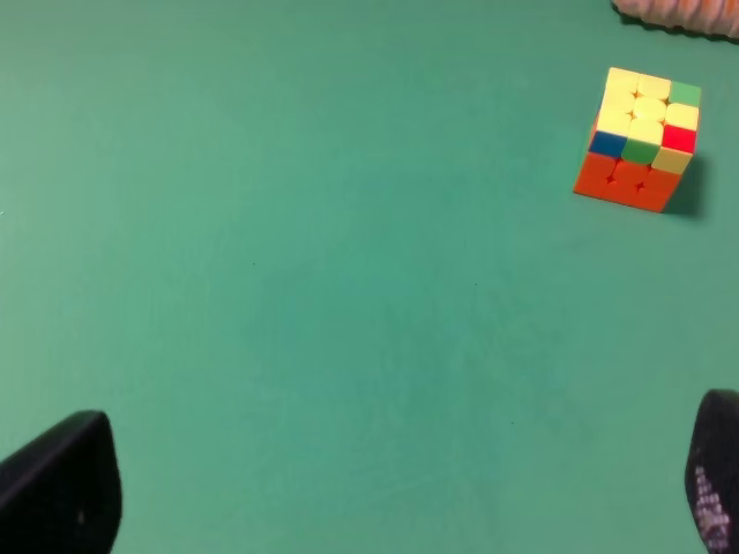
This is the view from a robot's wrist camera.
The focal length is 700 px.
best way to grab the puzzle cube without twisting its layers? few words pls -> Grip opposite faces squarely, gently
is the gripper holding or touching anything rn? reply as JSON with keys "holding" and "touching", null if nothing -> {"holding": null, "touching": null}
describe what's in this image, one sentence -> A partly scrambled Rubik's cube sits on a plain green surface, with a ridged pinkish-orange object cut off at the top right corner and dark gripper fingers at the lower left and right edges.
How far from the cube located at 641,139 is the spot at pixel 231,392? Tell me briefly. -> 26.4 cm
